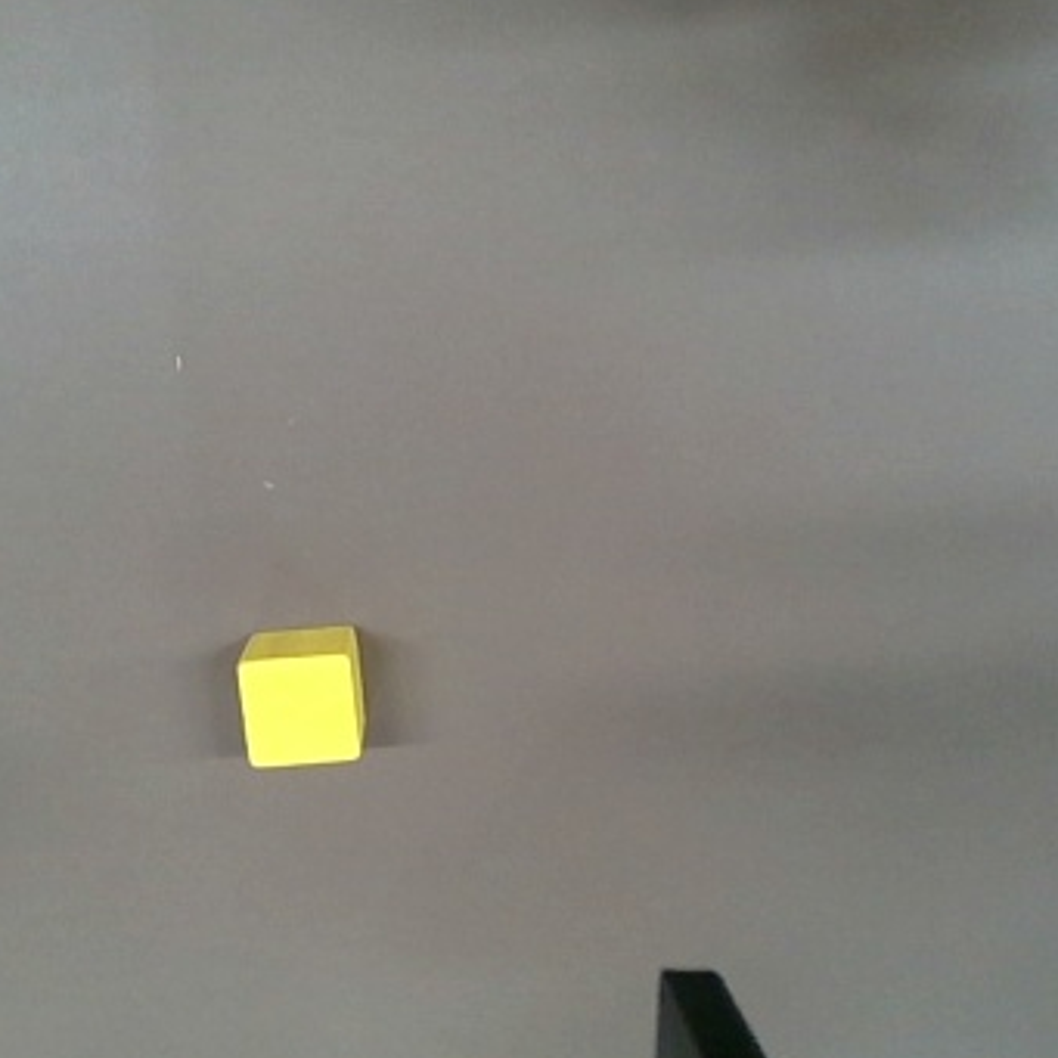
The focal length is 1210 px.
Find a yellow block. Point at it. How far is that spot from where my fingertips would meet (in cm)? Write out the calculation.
Where the fingertips would meet: at (316, 1000), depth ≈ 16.4 cm
Yellow block: at (296, 674), depth ≈ 51.2 cm
Ahead = object depth - fingertip depth = 51.2 - 16.4 = 34.8 cm
Right of the fingertips ≈ -3.1 cm
Down from the fingertips ≈ -1.2 cm
Straight-line distance = √(ahead² + right² + down²) = √(34.8² + (-3.1)² + (-1.2)²) = 35.0 cm
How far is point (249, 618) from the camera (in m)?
0.56
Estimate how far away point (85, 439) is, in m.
0.54
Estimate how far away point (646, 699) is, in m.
0.56
